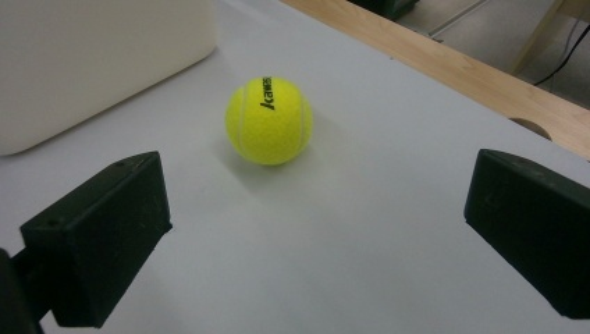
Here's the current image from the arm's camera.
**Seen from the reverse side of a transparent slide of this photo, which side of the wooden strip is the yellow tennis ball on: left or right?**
Right.

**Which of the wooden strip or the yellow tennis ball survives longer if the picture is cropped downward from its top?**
The yellow tennis ball.

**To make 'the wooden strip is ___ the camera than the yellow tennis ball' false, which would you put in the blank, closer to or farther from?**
Closer to.

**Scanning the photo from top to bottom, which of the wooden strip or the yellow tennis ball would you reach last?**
The yellow tennis ball.

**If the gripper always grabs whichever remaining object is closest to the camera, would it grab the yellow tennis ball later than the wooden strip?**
No.

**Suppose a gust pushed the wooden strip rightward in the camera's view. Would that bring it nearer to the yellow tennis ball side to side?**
No.

